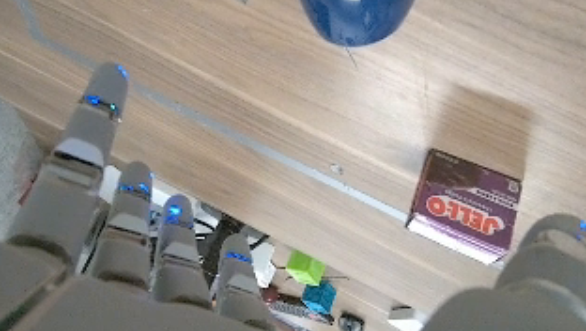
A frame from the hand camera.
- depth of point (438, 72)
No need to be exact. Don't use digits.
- thirty-five centimetres
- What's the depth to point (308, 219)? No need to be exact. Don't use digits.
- sixty-four centimetres
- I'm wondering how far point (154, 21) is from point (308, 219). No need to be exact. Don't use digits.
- thirty-four centimetres
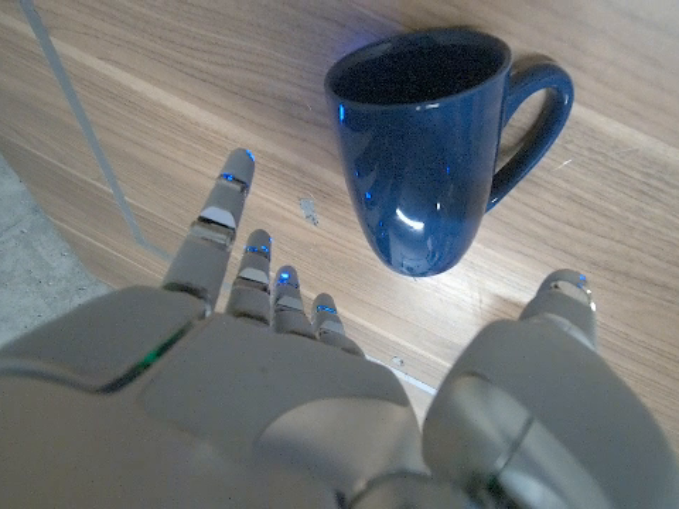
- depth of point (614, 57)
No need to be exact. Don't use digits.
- fourteen centimetres
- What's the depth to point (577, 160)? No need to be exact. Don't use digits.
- seventeen centimetres
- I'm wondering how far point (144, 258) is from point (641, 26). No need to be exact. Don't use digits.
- sixty-two centimetres
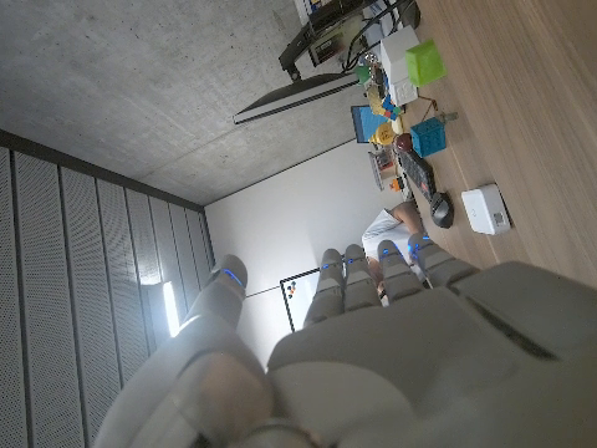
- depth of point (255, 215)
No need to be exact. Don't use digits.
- two hundred forty-four centimetres
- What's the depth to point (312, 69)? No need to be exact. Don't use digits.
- one hundred fifty-two centimetres
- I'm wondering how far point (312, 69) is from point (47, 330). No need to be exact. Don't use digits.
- one hundred seventy centimetres
